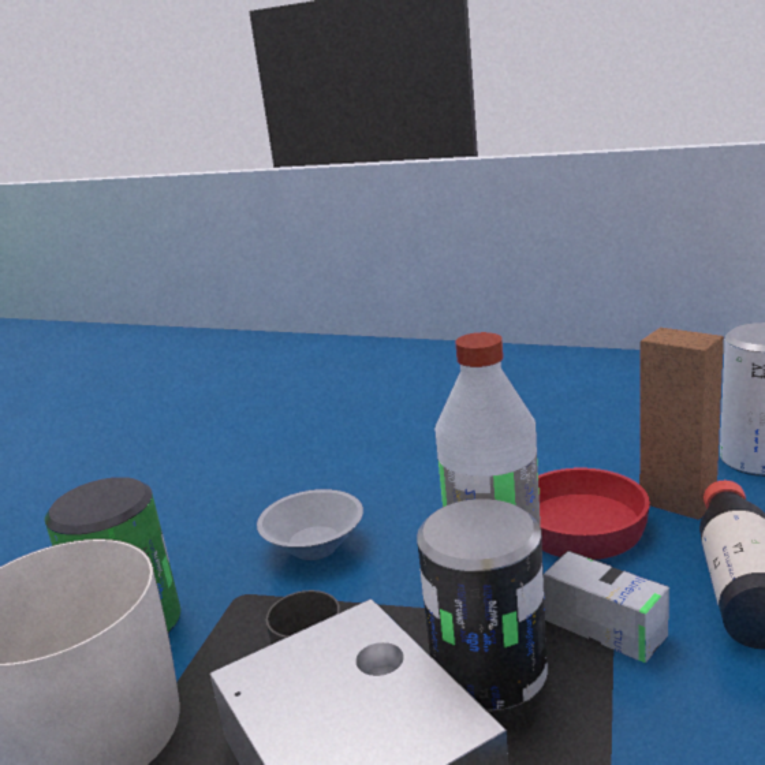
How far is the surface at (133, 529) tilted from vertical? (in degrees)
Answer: 0
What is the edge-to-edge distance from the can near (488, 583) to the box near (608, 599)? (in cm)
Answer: 2.7
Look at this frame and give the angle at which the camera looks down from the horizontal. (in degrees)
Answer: 22
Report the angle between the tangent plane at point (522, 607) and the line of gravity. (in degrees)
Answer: 0
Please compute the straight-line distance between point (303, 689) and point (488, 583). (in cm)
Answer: 12.0
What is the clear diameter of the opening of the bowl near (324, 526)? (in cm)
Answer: 8.0
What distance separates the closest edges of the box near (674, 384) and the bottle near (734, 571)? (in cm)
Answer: 0.4
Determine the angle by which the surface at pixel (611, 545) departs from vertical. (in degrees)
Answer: 12
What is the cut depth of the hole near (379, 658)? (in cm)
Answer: 1.8
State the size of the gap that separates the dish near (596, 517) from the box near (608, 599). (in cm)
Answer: 4.3
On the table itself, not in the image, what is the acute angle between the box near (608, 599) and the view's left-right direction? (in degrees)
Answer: 43
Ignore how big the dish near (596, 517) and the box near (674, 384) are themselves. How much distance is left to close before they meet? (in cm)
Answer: 0.9
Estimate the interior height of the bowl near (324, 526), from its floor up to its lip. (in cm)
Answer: 2.3
